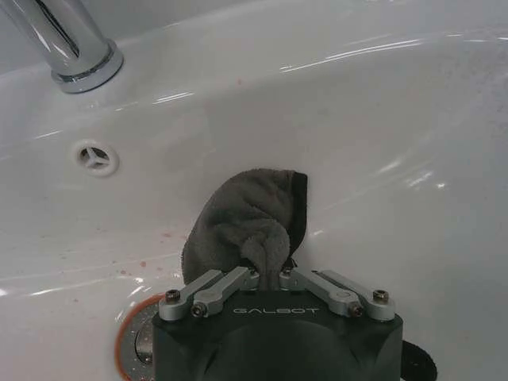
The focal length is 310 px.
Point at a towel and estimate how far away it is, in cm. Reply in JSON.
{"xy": [242, 221], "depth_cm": 19.8}
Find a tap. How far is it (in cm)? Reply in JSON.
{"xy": [67, 44], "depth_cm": 19.0}
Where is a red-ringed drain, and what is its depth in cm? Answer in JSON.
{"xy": [130, 336], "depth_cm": 22.6}
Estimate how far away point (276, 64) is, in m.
0.179
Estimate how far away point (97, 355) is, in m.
0.224
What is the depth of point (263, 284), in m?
0.164
